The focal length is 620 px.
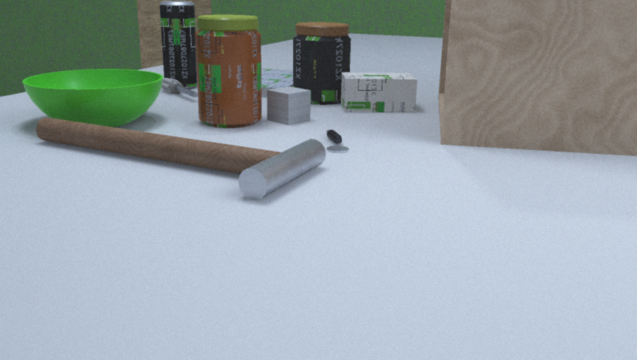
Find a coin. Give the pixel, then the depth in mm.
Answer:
[337,149], 645 mm

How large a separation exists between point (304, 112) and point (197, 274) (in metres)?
0.427

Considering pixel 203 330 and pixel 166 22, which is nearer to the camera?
pixel 203 330

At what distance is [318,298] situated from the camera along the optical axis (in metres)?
0.347

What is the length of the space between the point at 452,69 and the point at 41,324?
1.573ft

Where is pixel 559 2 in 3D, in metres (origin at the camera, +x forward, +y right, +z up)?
(0.617, 0.240, 0.177)

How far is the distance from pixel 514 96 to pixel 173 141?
1.158 feet

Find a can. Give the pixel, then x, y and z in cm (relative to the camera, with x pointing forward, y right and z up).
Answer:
(179, 42), at (95.4, -21.5, 21.2)

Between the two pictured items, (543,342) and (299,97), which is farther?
(299,97)

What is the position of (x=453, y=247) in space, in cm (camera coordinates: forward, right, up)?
(41.8, 9.1, -4.5)

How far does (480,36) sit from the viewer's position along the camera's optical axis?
63.9cm

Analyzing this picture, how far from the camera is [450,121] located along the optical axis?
0.671 metres

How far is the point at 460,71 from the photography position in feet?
2.142

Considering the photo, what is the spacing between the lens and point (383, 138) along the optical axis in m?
0.703

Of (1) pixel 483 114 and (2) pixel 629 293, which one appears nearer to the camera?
(2) pixel 629 293

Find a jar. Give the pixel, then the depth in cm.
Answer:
[321,60], 85.9 cm

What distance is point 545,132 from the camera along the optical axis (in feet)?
2.155

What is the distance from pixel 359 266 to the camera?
38.7cm

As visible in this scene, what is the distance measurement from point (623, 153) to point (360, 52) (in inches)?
37.88

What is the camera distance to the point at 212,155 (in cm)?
56.0
